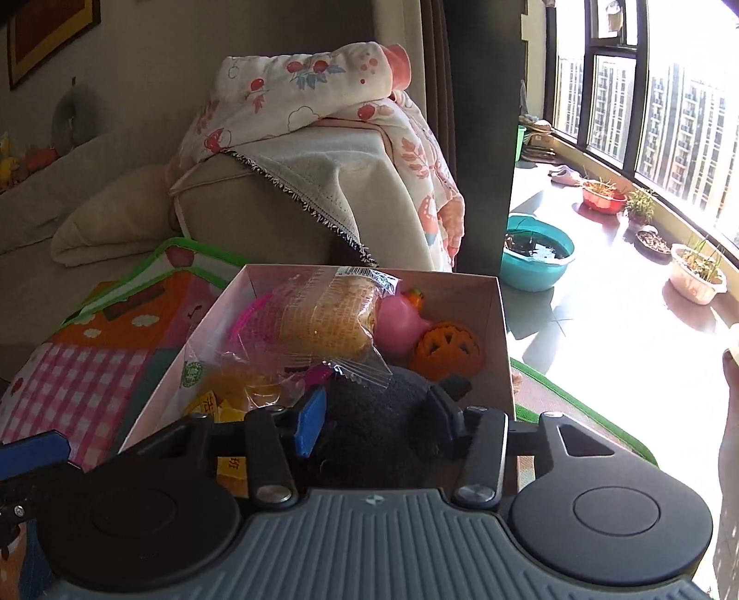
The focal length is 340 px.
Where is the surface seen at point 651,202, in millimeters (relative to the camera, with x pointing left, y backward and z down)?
(-1676, -1504, -660)

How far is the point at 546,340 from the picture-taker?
1.006 metres

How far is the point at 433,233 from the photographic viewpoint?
44.6 cm

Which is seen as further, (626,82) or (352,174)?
(626,82)

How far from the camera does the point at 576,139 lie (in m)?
2.414

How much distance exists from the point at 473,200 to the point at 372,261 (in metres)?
0.681

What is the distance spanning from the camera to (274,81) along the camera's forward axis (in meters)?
0.347

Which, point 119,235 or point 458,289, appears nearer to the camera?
point 458,289

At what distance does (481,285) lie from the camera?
234mm

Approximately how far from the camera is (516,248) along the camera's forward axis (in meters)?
1.218

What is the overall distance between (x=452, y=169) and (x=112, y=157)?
3.456 ft

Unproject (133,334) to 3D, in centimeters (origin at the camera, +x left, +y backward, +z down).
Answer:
(26.1, -30.7, 2.5)

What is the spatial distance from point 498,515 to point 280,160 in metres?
0.340

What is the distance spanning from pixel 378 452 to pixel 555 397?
19.5cm

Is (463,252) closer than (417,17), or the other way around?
(417,17)

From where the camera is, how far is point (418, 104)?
574 mm

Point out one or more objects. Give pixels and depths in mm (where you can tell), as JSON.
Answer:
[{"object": "floral blanket", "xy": [314, 88], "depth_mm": 337}, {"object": "orange pumpkin toy", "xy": [446, 351], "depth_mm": 238}, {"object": "teal basin", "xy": [538, 263], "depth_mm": 1063}, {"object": "pink toy", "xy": [402, 323], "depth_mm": 231}, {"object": "dark fuzzy plush", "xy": [370, 416]}, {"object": "colourful play mat", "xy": [93, 369], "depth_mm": 268}]

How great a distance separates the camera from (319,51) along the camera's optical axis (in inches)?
33.94
